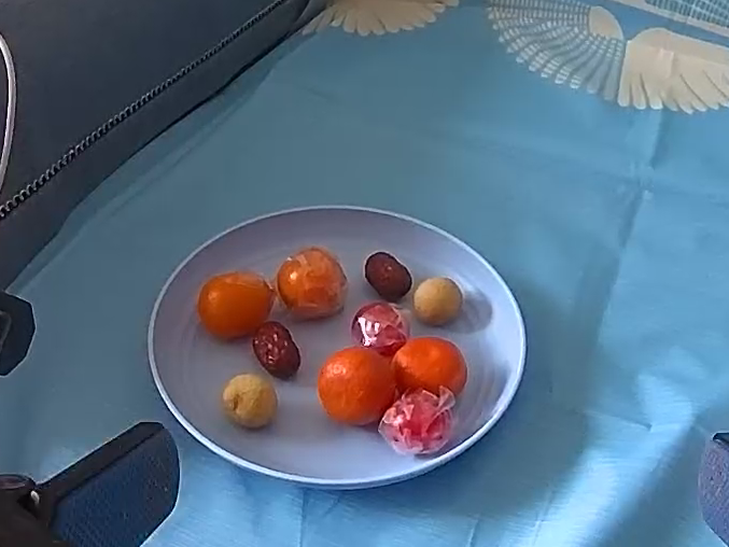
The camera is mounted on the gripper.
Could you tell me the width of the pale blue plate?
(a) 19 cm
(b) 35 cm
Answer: (a) 19 cm
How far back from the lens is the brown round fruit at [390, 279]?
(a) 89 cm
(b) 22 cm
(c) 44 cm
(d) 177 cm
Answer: (c) 44 cm
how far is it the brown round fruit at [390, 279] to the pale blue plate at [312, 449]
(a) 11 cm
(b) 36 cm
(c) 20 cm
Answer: (a) 11 cm
